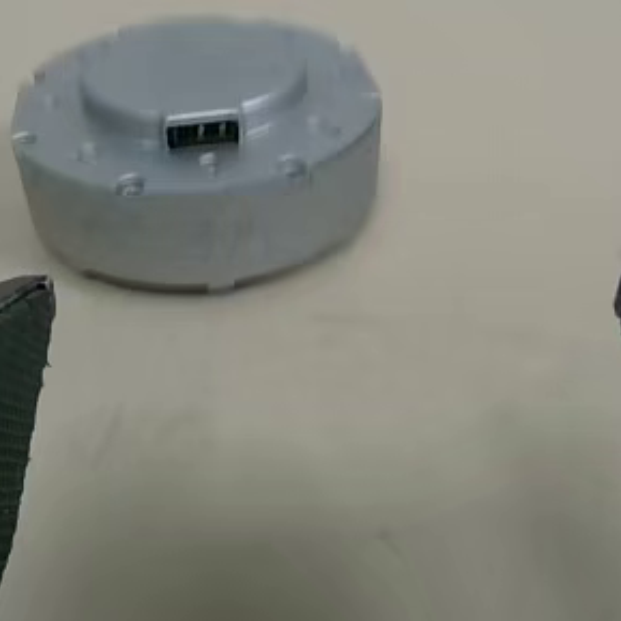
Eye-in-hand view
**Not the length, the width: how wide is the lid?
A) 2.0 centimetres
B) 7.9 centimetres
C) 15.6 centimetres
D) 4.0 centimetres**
B)

